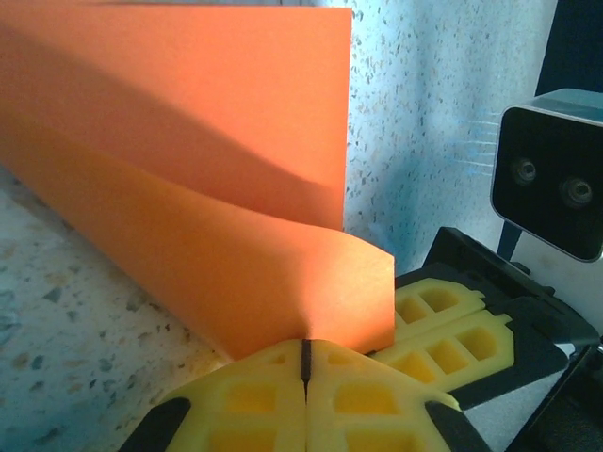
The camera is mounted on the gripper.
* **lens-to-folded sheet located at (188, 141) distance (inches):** 2.5
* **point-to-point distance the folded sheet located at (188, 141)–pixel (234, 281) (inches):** 1.1
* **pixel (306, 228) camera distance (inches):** 3.1
